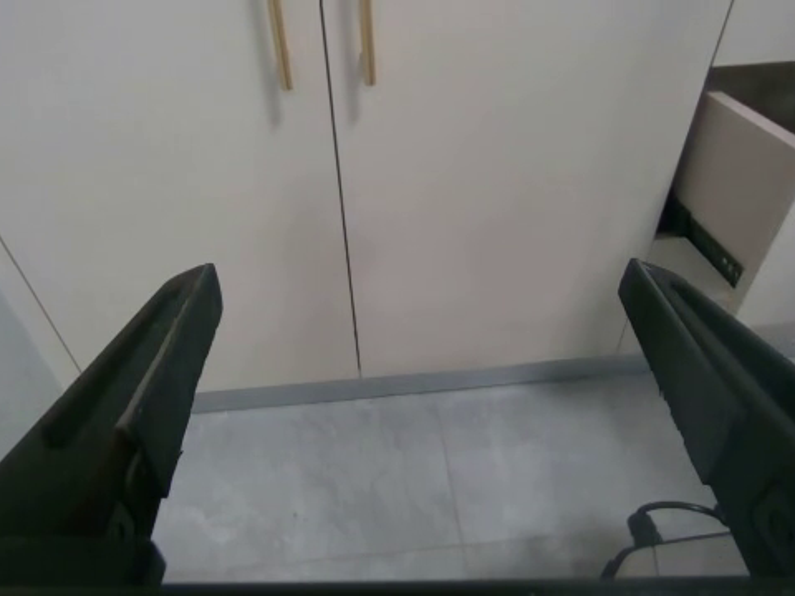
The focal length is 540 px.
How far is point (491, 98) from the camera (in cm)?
57.6
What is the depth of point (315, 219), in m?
0.654
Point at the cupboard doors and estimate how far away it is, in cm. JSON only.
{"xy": [351, 166], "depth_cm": 61.2}
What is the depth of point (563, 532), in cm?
78.8
